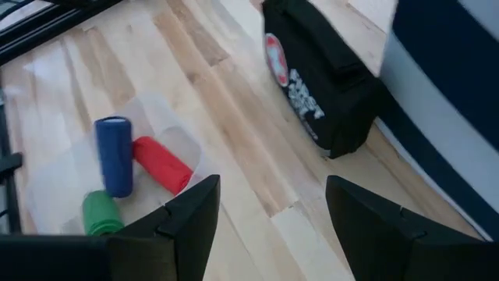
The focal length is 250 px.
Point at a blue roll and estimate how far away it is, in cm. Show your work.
Location: (113, 127)
Edges: (112, 116), (116, 196)
Size in the image = sqrt((116 - 112)^2 + (196 - 116)^2) = 80 px
Physical size ≈ 10.5 cm
Depth = focal length * physical size / size in the image = 250 * 10.5 / 80 = 32.8 cm
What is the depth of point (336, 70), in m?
0.217
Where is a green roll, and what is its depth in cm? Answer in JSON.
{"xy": [103, 222], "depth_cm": 26.0}
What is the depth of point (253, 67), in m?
0.415
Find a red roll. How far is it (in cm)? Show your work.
Location: (167, 168)
Edges: (150, 174), (169, 152)
Size in the image = sqrt((169 - 150)^2 + (174 - 152)^2) = 29 px
Physical size ≈ 3.7 cm
Depth = focal length * physical size / size in the image = 250 * 3.7 / 29 = 31.9 cm
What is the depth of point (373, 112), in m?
0.243
